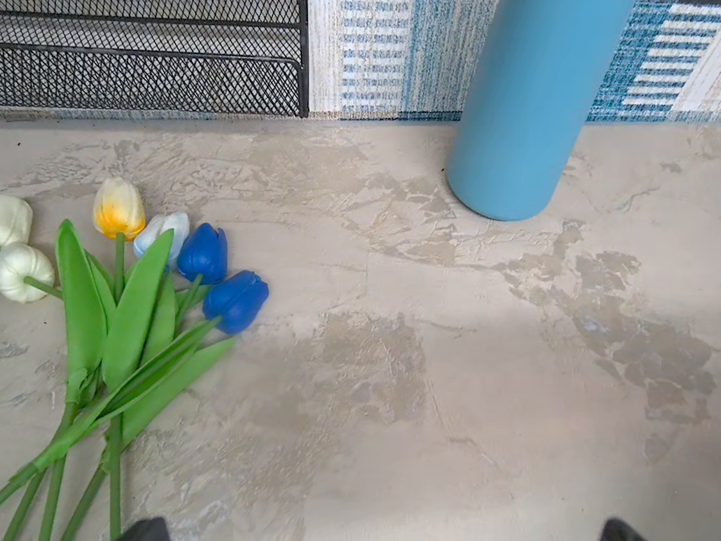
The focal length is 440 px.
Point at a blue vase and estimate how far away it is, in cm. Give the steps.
Location: (543, 82)
Edge pixels: (488, 27), (604, 74)
Span in pixels = √((604 - 488)² + (74 - 27)²) = 125 px
Real span ≈ 8.5 cm
Depth = focal length × real span / span in pixels = 440 × 8.5 / 125 = 29.9 cm
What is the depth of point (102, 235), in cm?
35.6
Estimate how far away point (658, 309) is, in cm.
36.0
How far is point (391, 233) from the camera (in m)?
0.38
